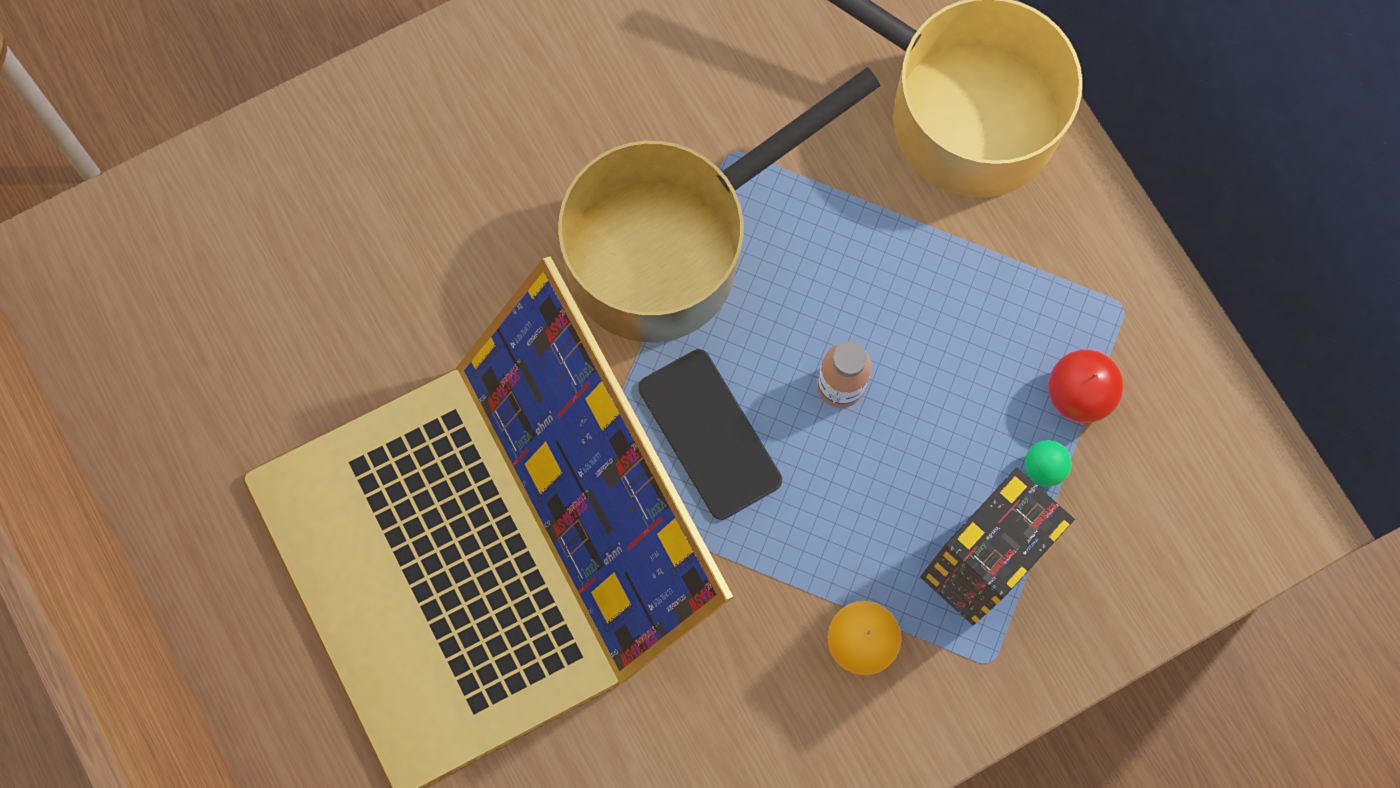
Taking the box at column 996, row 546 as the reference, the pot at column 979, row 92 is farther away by 0.3 meters.
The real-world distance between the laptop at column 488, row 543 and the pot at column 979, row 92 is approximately 0.7 meters.
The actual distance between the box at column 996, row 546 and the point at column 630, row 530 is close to 0.3 meters.
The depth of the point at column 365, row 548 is 1.8 meters.
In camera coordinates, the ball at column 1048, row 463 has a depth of 1.8 meters.
